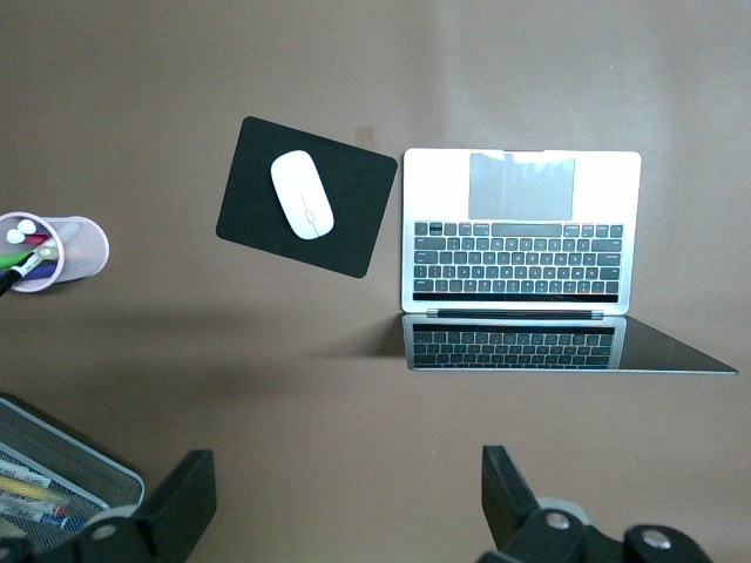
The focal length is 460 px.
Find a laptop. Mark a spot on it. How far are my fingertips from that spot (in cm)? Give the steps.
Where the fingertips would meet: at (350, 458), depth ≈ 16.4 cm
Laptop: at (518, 239), depth ≈ 58.9 cm
Forward = object depth − fingertip depth = 58.9 − 16.4 = 42.5 cm
Right of the fingertips ≈ 19.0 cm
Down from the fingertips ≈ -12.3 cm
Distance = √(forward² + right² + down²) = √(42.5² + 19.0² + (-12.3)²) = 48.2 cm
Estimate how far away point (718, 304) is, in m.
0.602
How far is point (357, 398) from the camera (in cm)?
62.5
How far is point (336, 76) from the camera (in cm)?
57.1
